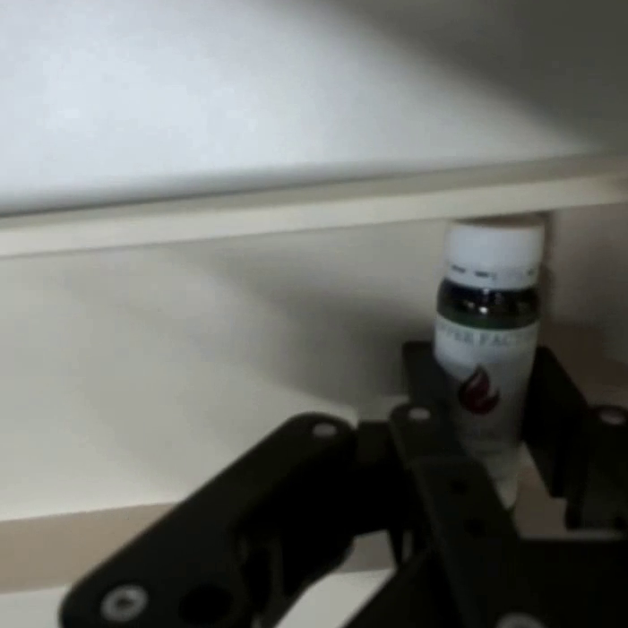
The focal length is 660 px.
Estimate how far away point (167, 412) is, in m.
0.177
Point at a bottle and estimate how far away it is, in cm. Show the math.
Pixel: (486, 348)
Edges: (432, 353), (533, 362)
Apparent size = √((533 − 432)² + (362 − 353)²) = 101 px
Real size ≈ 2.3 cm
Depth = focal length × real size / apparent size = 660 × 2.3 / 101 = 15.0 cm
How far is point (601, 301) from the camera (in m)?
0.168
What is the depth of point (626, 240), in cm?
16.2
